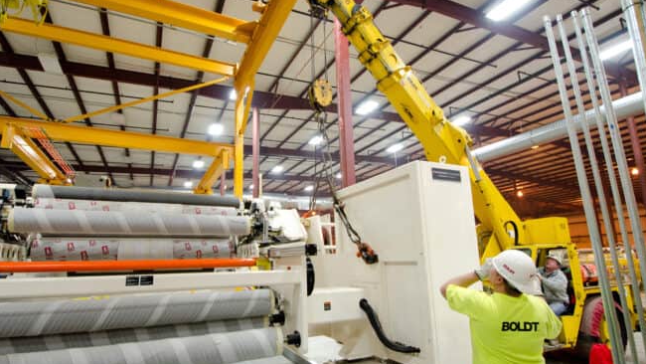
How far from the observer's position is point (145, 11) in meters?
3.56

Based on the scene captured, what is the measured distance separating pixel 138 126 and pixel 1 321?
10.5 m

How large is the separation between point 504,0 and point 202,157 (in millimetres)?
10500

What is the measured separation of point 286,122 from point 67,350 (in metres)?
9.98

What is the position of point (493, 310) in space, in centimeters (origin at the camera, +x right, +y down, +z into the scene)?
(98, 74, 214)

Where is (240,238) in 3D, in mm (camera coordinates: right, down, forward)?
(-664, 448, 2838)

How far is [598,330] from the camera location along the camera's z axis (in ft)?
16.0

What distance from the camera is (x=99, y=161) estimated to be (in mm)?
13655

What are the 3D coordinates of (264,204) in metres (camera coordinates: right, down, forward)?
(-0.43, 0.17, 2.65)

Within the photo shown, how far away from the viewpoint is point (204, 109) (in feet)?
32.4

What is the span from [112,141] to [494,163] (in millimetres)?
14876

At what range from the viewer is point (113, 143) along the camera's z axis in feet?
18.0

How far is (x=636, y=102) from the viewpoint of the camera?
7019 millimetres

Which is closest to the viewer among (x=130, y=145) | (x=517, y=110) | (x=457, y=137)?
(x=457, y=137)

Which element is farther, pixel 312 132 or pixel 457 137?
pixel 312 132

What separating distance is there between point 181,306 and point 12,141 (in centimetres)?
469

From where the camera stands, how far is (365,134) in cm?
1259

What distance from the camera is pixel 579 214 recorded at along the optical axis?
24.0 metres

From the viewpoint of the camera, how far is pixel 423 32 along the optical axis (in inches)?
289

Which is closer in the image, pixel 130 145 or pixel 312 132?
pixel 130 145

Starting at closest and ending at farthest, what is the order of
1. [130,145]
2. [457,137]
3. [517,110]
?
[457,137]
[130,145]
[517,110]

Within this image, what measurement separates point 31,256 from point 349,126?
12.6 feet
